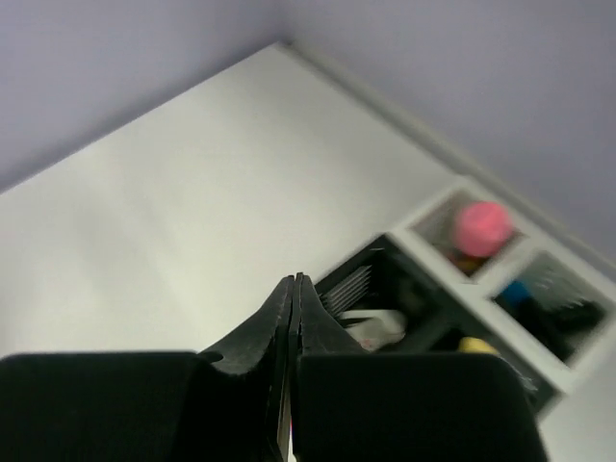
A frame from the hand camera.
If you measured straight from pixel column 540, row 266 to pixel column 451, row 330 with a ruler, what would you get (cm)? Number only.
Answer:
11.4
Could you estimate how far pixel column 137, row 274 is from the camera (cm)? Number only.
Answer:
50.3
Does the camera see pixel column 54, row 201 from a shorter distance than pixel column 337, row 305? (Y/N)
Answer:
N.
